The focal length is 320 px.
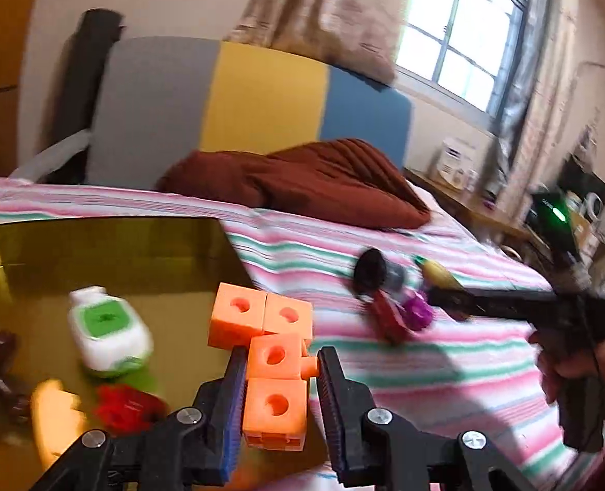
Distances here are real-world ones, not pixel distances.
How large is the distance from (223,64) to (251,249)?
0.79m

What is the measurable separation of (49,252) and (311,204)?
407mm

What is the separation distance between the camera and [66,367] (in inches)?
6.81

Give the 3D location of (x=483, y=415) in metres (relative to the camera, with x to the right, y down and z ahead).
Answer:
(0.181, 0.161, 0.240)

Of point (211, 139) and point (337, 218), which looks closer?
point (337, 218)

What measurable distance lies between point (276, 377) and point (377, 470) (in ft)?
0.17

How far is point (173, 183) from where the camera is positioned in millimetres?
510

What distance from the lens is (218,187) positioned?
1.683 ft

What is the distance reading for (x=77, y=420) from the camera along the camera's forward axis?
122 millimetres

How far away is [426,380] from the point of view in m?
0.27

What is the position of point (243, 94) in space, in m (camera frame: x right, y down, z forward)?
(-0.179, -0.487, 0.921)

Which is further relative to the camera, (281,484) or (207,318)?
(207,318)

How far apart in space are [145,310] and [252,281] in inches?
4.12

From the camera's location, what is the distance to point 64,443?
0.353 ft

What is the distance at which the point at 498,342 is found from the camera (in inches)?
14.75

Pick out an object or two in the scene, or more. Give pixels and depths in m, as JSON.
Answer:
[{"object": "shiny gold tray", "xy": [47, 251], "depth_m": 0.255}, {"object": "small red toy", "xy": [127, 408], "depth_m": 0.151}]

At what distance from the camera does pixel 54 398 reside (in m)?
0.13

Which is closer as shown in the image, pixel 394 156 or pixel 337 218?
pixel 337 218
